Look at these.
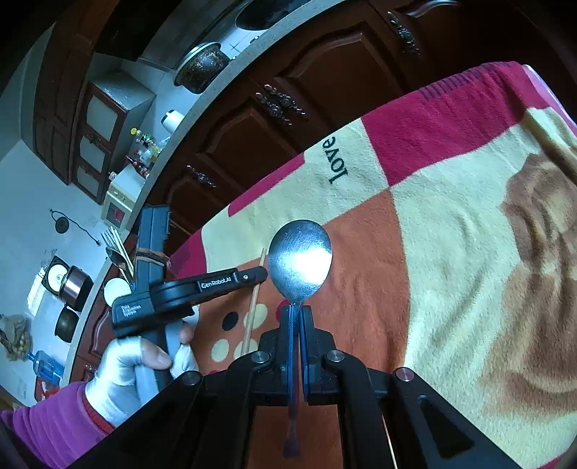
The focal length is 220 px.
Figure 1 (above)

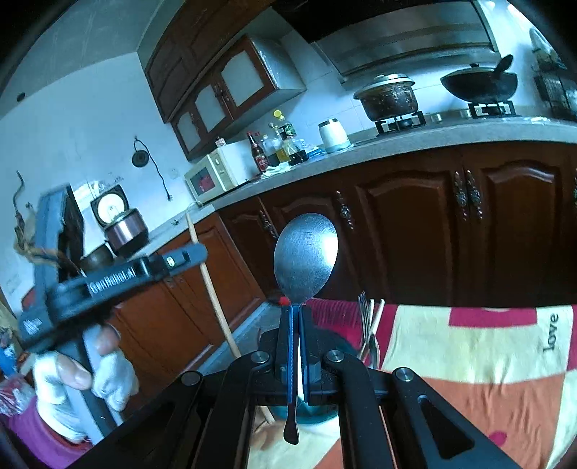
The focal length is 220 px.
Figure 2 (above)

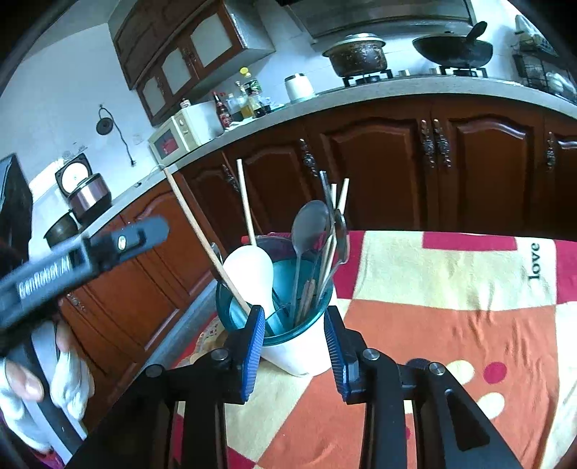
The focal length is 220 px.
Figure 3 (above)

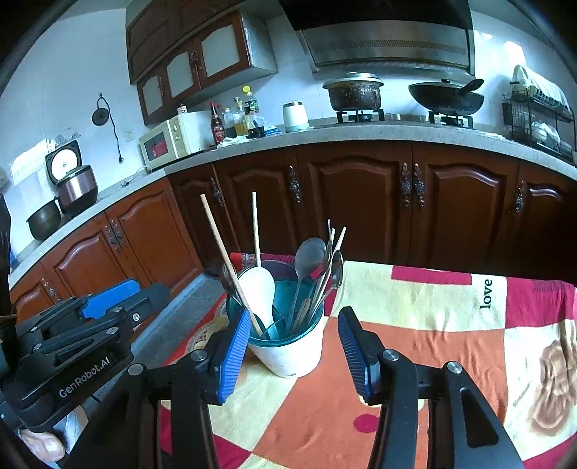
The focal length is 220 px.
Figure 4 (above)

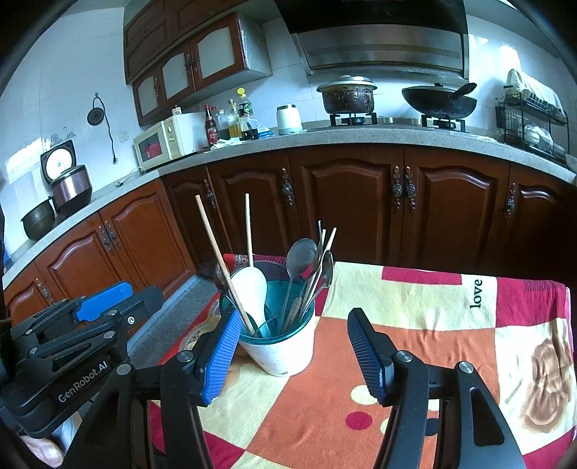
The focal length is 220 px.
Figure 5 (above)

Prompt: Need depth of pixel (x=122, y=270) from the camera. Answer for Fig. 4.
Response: 0.893 m

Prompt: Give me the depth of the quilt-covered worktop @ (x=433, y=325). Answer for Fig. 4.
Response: 0.308 m

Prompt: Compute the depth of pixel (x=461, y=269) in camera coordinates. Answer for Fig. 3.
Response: 0.242 m

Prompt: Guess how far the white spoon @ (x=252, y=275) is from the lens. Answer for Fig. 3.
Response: 0.221 m

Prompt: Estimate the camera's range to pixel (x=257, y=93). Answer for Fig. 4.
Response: 1.121 m

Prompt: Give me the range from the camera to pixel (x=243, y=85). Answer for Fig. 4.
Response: 1.109 m

